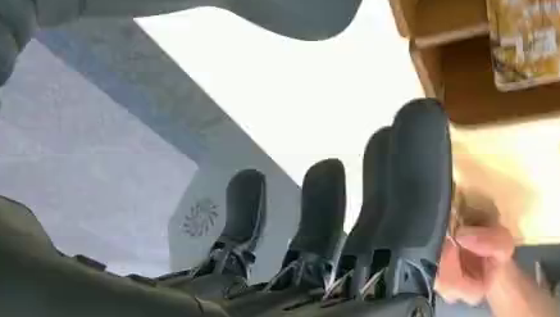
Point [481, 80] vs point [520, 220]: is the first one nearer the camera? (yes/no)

Yes.

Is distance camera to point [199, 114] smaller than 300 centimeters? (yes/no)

Yes.

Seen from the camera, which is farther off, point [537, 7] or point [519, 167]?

point [519, 167]

